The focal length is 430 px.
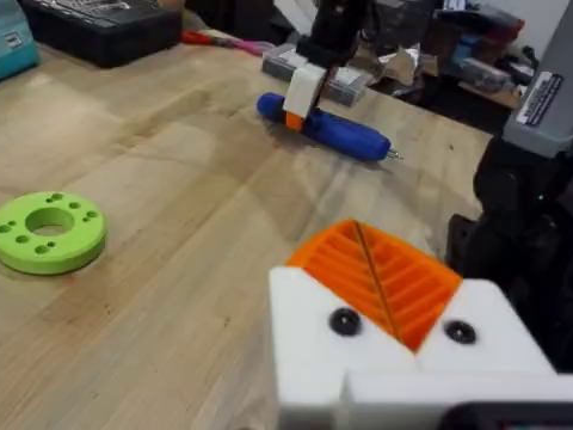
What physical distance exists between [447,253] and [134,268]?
349mm

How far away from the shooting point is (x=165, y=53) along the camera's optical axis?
0.77m

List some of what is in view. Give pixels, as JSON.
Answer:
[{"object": "orange ribbed wedge", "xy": [379, 277]}]

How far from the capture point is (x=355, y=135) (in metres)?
0.62

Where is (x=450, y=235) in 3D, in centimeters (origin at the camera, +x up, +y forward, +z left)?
(-2.5, 53.2, -19.3)

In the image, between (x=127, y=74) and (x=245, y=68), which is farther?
(x=245, y=68)

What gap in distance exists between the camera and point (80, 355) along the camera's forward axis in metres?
0.29

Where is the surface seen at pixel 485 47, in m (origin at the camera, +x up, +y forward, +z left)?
(0.637, 1.728, -0.750)

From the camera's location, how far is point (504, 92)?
5.541 ft

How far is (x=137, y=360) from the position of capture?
296 millimetres

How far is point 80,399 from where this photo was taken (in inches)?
10.37

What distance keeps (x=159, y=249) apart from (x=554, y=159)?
35.0cm

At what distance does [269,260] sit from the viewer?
418 millimetres

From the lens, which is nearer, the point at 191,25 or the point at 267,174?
the point at 267,174

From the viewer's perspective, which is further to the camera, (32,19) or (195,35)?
(195,35)

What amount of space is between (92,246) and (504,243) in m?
0.38

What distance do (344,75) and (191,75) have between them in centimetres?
28.7

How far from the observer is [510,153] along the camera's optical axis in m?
0.41
